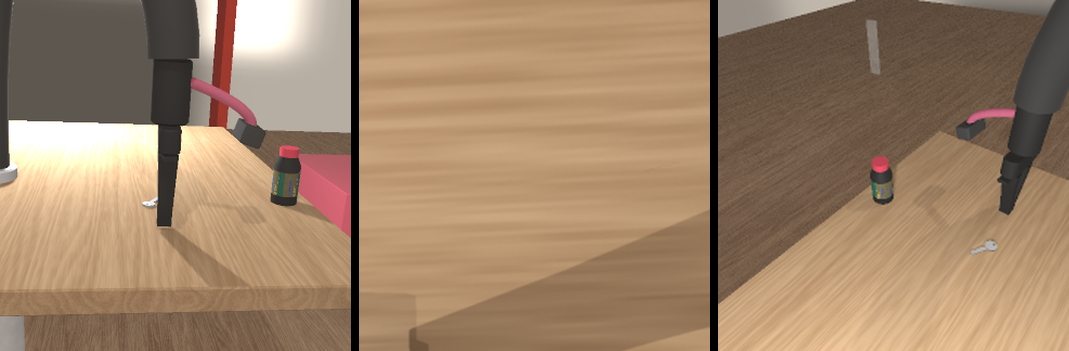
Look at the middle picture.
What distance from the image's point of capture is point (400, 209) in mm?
128

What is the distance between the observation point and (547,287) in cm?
14.1

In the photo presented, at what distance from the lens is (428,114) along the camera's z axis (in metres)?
0.122

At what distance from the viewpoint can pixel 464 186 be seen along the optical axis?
129 mm

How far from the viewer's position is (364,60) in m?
0.116
